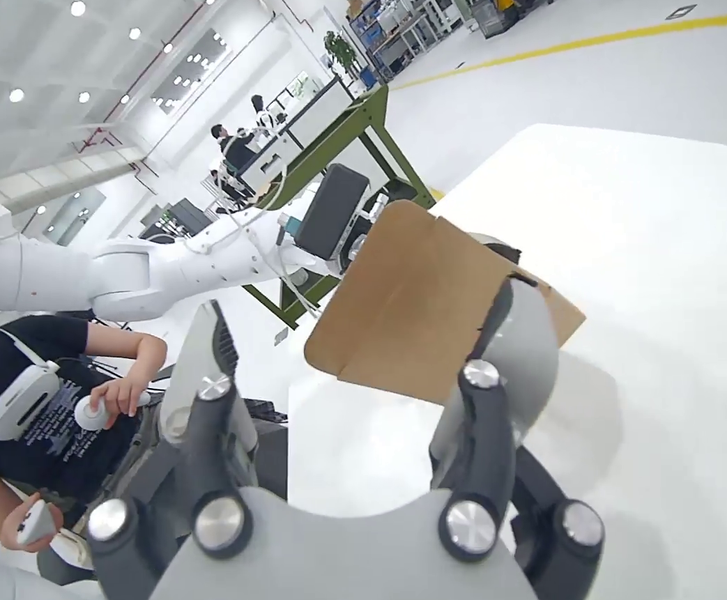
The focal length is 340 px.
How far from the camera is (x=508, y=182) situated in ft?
1.613

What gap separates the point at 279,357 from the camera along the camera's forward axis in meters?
1.954

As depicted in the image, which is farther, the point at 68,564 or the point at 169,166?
the point at 169,166

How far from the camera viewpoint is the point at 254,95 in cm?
528.6

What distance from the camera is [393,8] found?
4653 mm

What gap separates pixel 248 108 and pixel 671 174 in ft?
20.914

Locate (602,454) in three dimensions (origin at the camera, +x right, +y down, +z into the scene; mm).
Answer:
(163, 107, 224)

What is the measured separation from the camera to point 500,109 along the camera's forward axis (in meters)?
2.208

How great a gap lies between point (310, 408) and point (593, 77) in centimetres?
223.9

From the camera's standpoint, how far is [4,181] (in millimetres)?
3971

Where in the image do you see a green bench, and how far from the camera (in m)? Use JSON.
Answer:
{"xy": [344, 143], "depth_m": 0.943}

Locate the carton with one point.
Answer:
[413, 304]

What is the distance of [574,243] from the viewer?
34.9cm

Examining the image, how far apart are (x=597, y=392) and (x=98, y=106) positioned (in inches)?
281.18

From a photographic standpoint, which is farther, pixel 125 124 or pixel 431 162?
pixel 125 124

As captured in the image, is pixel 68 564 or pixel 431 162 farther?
pixel 431 162

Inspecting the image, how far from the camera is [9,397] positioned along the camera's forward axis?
594 millimetres

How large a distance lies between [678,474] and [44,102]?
6.490 m

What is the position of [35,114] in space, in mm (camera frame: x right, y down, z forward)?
(-4388, -2475, 4020)
